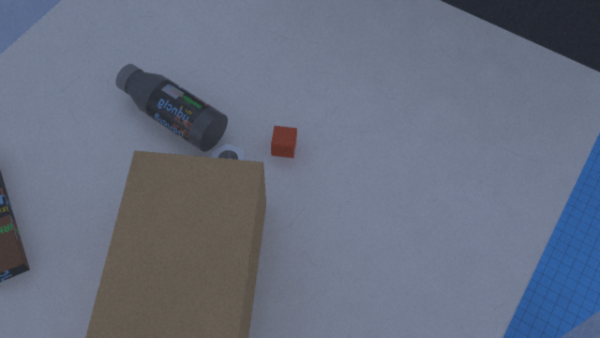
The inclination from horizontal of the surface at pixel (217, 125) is 90°.
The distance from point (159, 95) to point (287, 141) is 13.7 cm.
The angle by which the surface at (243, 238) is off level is 0°.
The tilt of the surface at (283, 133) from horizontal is 0°.
